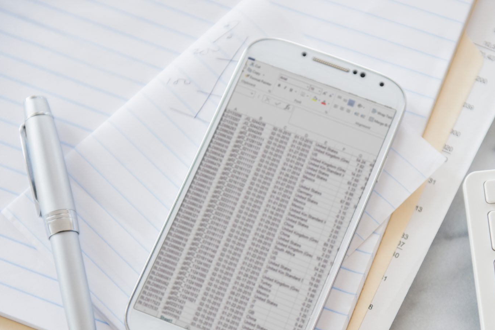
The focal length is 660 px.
Tell me the distance from the viewpoint to the silver ballpoint pen @ (x=63, y=241). [mm] Digits only.

253

Quick sanity check: the white smartphone @ (x=265, y=213) more than 100 mm out from the camera? Write 1 for yes and 0 for no.

1

From the camera, how far is pixel (x=133, y=73) in mm? Digits only.

285

Please determine how far apart the pen clip @ (x=28, y=167) and pixel (x=63, y=260) are. [mm] Digits only.

43

How far does the white smartphone @ (x=265, y=213) sit from the pen barrel @ (x=76, y=302) in mm? Digits only.

79

